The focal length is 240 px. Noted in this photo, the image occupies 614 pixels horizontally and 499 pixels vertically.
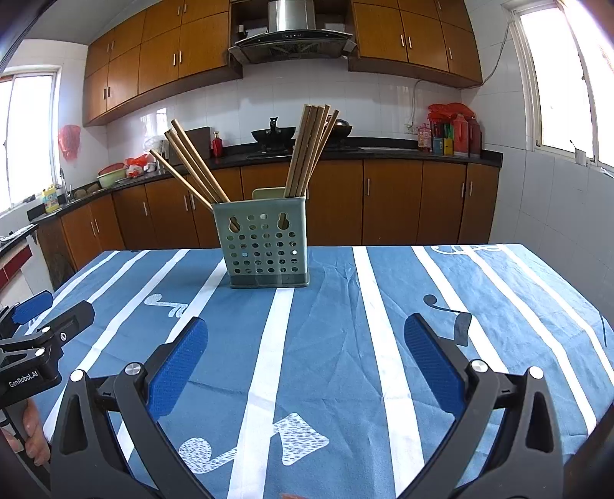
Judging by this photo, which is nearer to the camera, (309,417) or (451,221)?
(309,417)

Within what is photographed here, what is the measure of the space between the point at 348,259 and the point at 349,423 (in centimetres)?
31.5

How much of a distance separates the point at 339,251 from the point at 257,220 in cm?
21.3

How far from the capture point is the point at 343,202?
4.862 feet

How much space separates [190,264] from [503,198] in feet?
6.687

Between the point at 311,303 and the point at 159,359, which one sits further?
the point at 311,303

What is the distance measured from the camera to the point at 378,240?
5.257ft

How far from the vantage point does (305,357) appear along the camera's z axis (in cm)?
24.6

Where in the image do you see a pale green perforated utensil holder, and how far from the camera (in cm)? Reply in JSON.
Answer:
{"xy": [265, 244], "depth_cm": 34.1}

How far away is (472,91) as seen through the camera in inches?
53.76

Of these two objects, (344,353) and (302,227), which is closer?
(344,353)

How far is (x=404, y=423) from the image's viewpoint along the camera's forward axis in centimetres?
15.9

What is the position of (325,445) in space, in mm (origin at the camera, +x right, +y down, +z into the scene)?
(16, 167, 150)

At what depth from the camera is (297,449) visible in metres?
0.147

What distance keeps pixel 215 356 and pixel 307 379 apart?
112 mm

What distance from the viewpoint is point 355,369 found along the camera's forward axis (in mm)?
227

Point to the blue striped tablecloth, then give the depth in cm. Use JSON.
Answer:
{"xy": [345, 326], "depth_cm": 28.8}

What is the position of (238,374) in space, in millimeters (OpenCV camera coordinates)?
(-73, 136, 224)

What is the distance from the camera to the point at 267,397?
0.652ft
